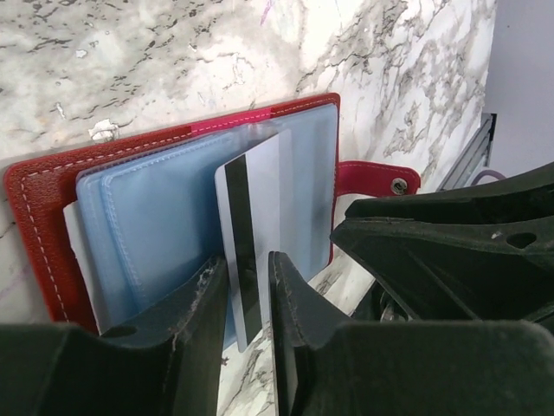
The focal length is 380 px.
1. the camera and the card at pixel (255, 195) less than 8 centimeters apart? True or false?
false
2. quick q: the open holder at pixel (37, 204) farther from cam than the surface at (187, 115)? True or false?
false
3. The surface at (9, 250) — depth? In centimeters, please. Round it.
9 centimeters
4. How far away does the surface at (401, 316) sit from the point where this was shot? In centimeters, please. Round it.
38 centimeters
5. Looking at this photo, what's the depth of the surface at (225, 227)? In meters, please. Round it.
0.14 meters
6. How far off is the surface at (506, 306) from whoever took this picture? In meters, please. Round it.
0.16 meters
